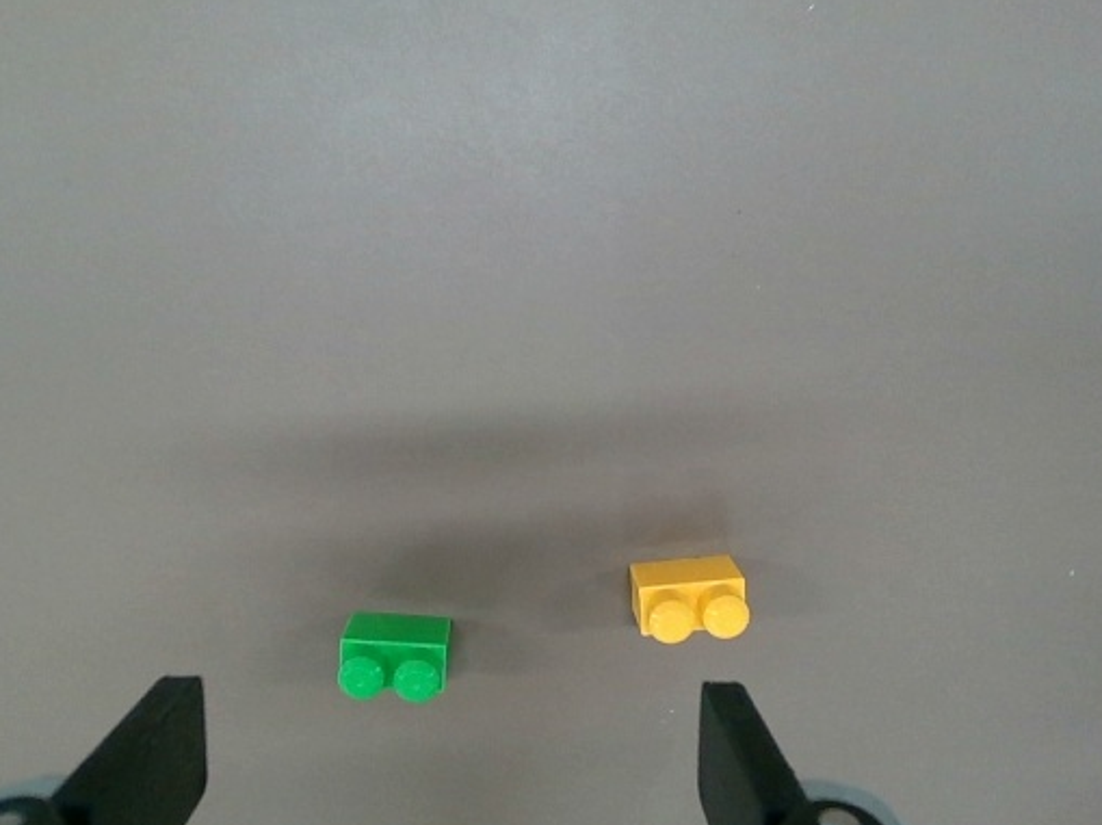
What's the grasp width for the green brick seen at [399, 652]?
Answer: 4.3 cm
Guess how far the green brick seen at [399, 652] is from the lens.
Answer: 48.8 cm
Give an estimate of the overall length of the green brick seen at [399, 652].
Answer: 6.3 cm
